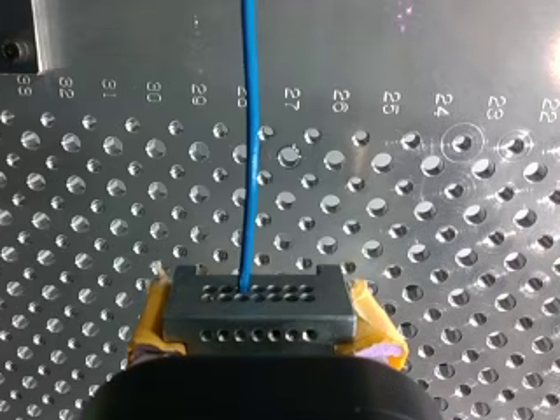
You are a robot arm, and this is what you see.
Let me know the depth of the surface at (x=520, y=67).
8.2 in

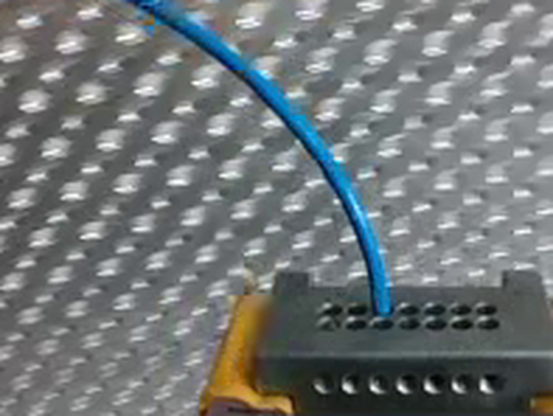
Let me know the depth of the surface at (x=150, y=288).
14.4 in

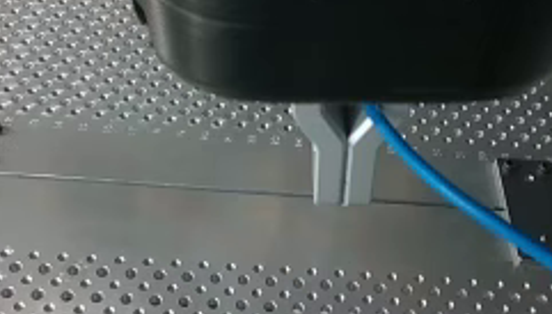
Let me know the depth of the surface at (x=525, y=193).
22.3 in

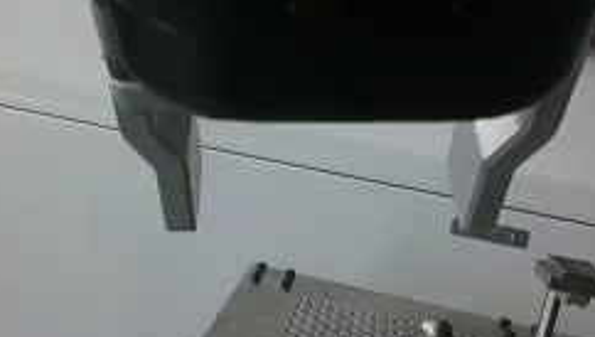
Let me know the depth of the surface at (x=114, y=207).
49.5 in

